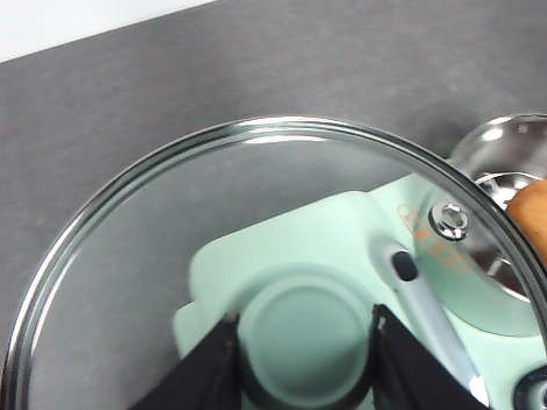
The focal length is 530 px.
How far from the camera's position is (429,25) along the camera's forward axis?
2.048ft

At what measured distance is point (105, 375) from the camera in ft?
1.52

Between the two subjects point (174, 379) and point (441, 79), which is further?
point (441, 79)

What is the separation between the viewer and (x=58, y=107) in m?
0.58

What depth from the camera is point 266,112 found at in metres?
0.57

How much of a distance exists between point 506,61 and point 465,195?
20.30 inches

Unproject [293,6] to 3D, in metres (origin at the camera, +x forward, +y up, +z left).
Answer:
(0.637, 0.240, -0.024)

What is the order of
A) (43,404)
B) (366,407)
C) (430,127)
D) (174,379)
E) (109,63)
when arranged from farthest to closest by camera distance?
(109,63), (430,127), (43,404), (366,407), (174,379)

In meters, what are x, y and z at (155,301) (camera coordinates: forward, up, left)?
(0.490, -0.087, 0.107)

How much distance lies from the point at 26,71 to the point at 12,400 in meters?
0.53

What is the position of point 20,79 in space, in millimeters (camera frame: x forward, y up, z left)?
(593, 136, 273)

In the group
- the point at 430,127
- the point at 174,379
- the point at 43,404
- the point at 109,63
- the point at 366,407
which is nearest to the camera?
the point at 174,379

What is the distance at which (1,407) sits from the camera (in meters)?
0.14

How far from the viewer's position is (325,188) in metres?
0.54

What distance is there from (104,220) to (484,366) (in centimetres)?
34.9

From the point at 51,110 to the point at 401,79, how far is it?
1.249ft

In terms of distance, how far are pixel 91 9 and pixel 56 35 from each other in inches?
1.99

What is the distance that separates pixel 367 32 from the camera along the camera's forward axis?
620 mm

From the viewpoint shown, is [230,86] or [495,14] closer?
[230,86]

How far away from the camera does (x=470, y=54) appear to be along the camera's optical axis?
60.6cm

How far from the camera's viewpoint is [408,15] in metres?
0.63

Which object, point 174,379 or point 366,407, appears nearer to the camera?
point 174,379

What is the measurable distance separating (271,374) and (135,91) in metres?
0.53
